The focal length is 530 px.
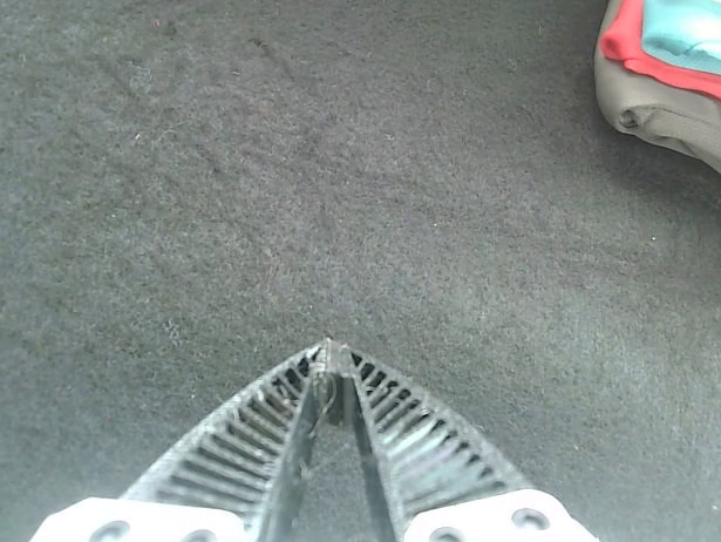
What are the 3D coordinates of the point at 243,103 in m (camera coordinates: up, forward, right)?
(0.067, 0.213, -0.047)

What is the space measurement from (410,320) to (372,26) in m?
0.137

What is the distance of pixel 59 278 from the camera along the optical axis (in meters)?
0.177

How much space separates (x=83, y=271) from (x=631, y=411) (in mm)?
186

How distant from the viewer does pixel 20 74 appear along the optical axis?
0.694 ft

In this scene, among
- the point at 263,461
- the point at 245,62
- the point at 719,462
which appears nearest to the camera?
the point at 263,461

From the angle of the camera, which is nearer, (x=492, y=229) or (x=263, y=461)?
(x=263, y=461)

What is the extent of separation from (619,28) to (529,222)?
0.268 ft

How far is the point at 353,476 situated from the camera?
0.157 m

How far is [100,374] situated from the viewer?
165mm

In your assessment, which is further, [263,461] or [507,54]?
[507,54]

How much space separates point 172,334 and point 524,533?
0.425 ft

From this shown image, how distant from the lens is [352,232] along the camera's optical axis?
0.192m

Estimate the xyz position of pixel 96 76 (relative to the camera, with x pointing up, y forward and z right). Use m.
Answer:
(0.078, 0.214, -0.106)

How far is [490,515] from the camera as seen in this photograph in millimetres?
77

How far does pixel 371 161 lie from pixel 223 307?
0.261ft

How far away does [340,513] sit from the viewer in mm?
154

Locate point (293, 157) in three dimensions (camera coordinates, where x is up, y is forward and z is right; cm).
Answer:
(4.4, 20.4, -2.6)

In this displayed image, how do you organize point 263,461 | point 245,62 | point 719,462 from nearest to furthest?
point 263,461 < point 719,462 < point 245,62

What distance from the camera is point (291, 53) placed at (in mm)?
226

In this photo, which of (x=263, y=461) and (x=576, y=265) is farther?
(x=576, y=265)

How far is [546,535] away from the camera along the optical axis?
7.4cm

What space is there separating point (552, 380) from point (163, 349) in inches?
4.97
